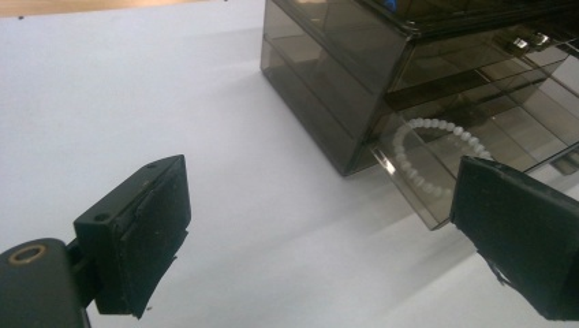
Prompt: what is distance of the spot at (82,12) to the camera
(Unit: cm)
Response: Approximately 29.8 cm.

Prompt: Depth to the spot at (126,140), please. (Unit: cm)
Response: Around 20.2 cm.

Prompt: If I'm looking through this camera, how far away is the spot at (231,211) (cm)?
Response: 17.9 cm, roughly.

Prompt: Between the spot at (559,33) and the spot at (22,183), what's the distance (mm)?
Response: About 362 mm.

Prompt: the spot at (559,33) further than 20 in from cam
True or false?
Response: False.

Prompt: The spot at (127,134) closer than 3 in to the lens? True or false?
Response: False.

